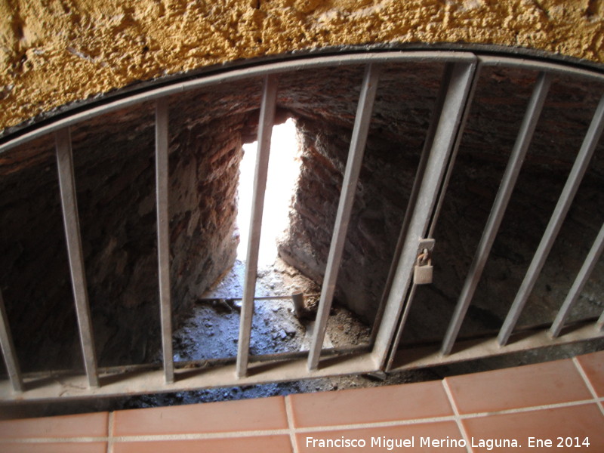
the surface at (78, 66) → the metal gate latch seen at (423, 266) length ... 622mm
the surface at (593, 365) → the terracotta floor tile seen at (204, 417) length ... 771mm
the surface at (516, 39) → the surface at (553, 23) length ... 61mm
